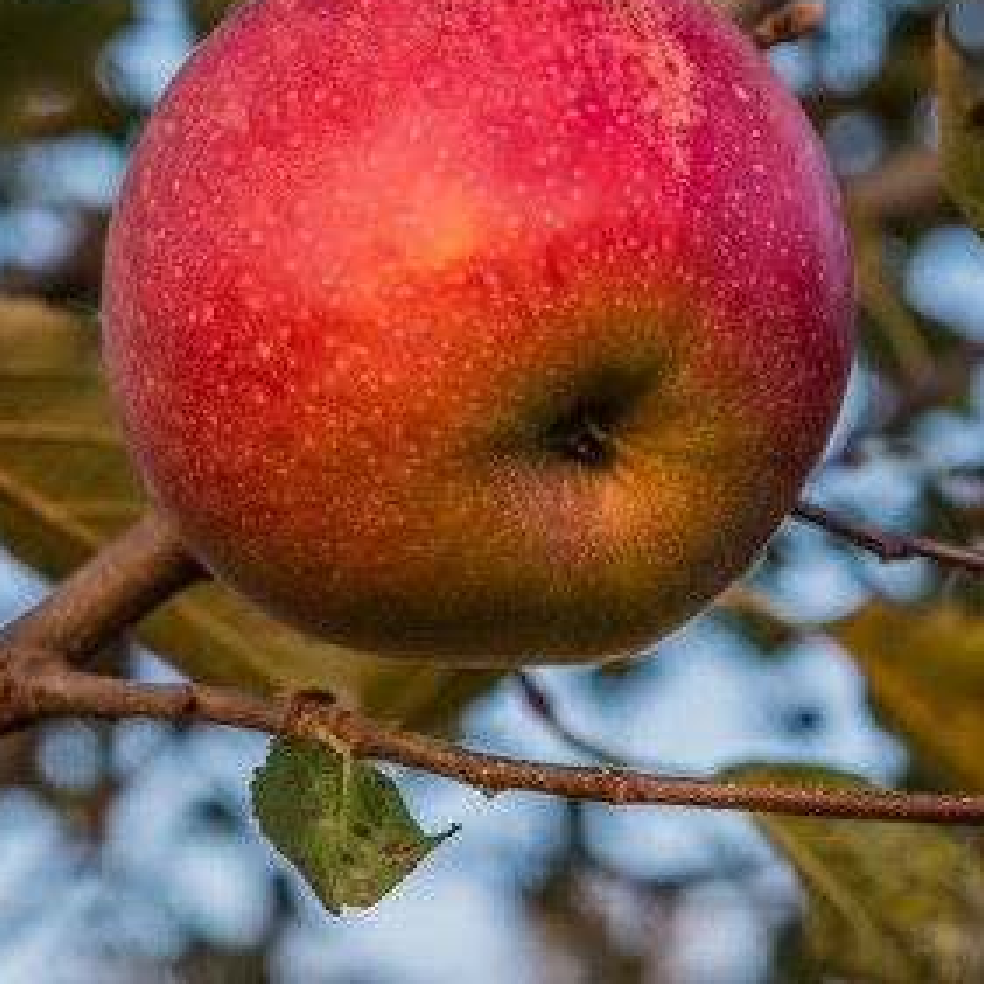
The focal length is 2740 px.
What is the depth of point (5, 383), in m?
0.377
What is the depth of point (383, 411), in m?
0.289
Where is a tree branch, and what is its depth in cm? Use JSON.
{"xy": [649, 789], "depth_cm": 27.8}
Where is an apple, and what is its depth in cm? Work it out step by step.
Position in the image: (474, 302)
Edge pixels: (110, 239), (845, 358)
Apparent span = sqrt((845 - 110)**2 + (358 - 239)**2) = 745 px
Physical span ~ 8.0 cm
Distance from the camera = focal length * physical span / apparent span = 2740 * 8.0 / 745 = 29.4 cm
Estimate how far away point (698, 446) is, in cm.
30.8
